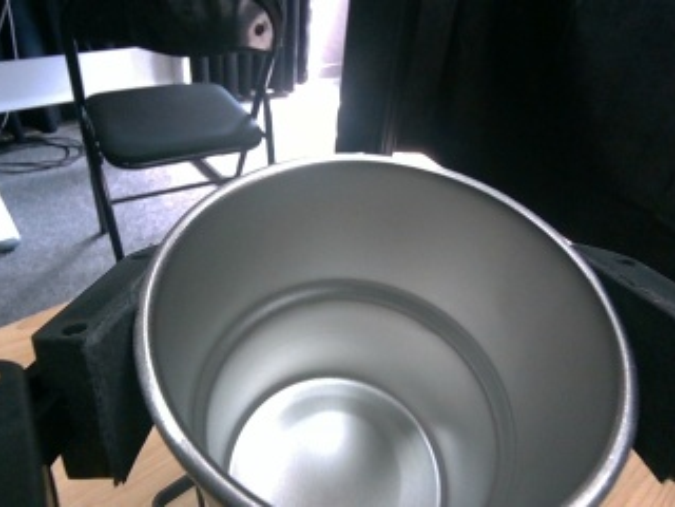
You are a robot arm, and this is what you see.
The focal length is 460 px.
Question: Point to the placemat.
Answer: I can't tell, because I don't see any placemat.

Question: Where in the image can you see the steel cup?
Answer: x=380, y=349

